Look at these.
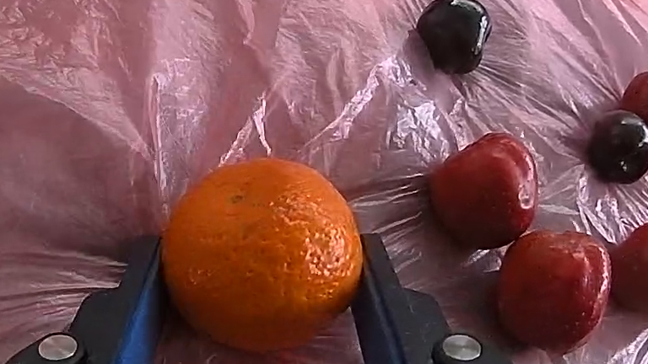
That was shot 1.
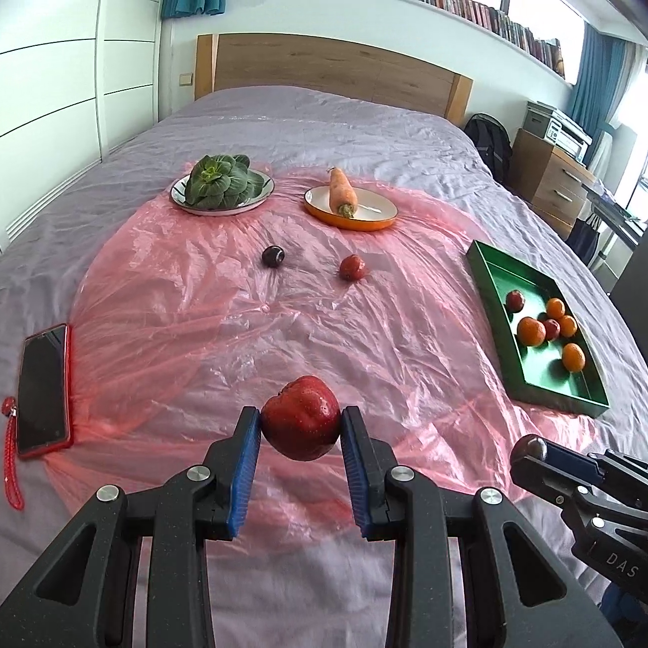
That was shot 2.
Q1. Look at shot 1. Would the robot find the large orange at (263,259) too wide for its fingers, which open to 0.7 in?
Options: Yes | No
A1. Yes

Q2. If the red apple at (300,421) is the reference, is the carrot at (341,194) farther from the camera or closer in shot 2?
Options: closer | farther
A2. farther

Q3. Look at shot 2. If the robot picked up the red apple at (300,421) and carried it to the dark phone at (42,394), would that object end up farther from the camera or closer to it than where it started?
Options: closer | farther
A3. farther

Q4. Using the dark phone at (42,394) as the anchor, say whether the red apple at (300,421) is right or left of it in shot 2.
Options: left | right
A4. right

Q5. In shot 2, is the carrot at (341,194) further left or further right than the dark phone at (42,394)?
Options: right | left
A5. right

